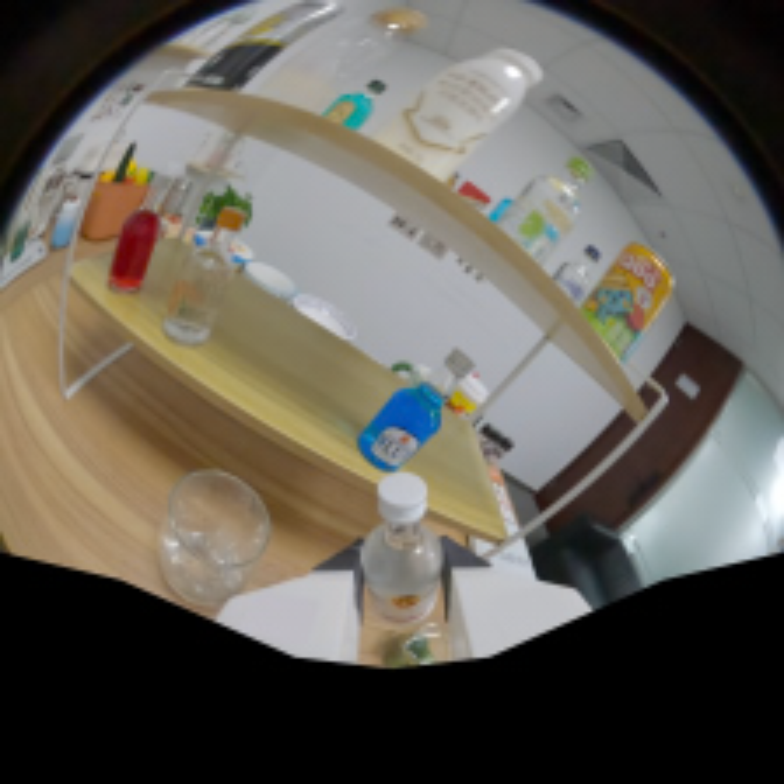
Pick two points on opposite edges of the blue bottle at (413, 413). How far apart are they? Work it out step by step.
Actual span ≈ 9.7 cm
Endpoints: (368, 459), (467, 360)
Apparent span = √((467 − 368)² + (459 − 360)²) = 140 px
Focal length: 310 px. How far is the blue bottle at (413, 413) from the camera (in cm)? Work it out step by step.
Depth = focal length × actual span / apparent span = 310 × 9.7 / 140 = 21.5 cm
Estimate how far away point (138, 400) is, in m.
0.270
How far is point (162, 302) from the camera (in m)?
0.189
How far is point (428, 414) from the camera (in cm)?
20.1
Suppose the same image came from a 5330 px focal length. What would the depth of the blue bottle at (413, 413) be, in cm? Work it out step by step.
Depth = focal length × actual span / apparent span = 5330 × 9.7 / 140 = 369.3 cm
